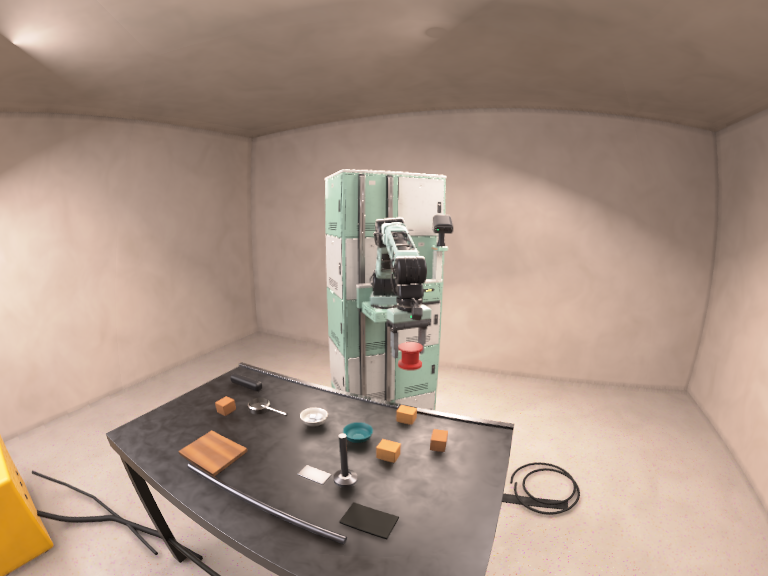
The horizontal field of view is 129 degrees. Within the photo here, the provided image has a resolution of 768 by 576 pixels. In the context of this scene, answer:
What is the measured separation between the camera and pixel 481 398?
9.041 ft

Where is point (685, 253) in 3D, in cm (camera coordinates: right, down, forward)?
(275.2, -31.5, 225.6)

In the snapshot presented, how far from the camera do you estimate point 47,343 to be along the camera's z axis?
1811mm

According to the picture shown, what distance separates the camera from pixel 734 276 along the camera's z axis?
1.78 meters

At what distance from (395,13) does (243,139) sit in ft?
10.05

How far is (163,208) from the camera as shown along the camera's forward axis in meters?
2.87

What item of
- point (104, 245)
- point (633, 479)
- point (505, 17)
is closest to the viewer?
point (505, 17)

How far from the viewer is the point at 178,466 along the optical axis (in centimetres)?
83.2

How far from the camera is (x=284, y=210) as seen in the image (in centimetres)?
384.4

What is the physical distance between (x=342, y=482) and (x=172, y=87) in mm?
2704

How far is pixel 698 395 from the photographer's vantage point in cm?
214.5

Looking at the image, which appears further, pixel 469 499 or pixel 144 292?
pixel 144 292

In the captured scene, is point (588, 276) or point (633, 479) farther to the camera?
point (588, 276)

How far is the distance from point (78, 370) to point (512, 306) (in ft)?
13.22

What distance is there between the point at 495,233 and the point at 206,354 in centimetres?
335.9

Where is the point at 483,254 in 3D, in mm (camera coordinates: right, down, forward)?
(919, -309, 3058)

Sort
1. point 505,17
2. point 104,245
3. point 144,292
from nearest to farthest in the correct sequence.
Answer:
point 505,17, point 104,245, point 144,292

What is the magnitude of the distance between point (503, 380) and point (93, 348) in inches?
151.27

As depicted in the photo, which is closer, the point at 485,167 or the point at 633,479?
the point at 633,479

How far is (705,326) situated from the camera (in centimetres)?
222.5

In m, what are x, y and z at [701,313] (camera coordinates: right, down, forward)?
(3.024, 0.243, 2.255)

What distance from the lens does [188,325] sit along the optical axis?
10.853 ft

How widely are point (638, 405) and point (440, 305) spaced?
7.349 feet
